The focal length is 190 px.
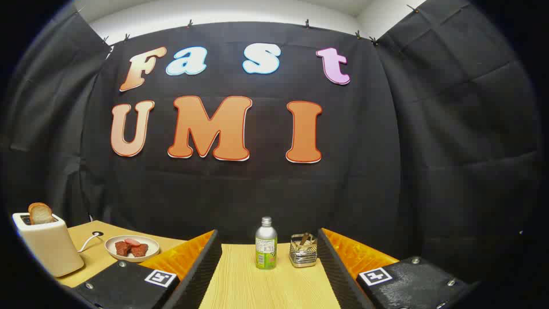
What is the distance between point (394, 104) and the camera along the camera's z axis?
89.1cm

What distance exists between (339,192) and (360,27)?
1519 mm

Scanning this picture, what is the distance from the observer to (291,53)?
886 millimetres

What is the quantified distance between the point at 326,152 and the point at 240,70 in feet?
2.016

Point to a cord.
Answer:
[82, 248]

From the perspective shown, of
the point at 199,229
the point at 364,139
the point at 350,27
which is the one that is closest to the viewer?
the point at 199,229

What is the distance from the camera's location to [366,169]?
2.680ft

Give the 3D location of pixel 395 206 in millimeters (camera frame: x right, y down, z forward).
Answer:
(631, 309, 803)

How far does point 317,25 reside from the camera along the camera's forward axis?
41.78 inches

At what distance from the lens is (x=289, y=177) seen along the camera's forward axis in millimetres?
782

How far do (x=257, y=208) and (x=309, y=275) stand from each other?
1.326ft

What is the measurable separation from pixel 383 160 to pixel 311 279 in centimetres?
71.7

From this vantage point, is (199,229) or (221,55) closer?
(199,229)

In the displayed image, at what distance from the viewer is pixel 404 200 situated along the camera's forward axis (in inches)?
31.67

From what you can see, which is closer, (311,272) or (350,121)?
(311,272)

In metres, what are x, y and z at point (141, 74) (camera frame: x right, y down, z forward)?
(-0.770, -0.536, 0.806)

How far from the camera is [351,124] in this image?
2.774 ft

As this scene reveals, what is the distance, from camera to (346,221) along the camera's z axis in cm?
77.6
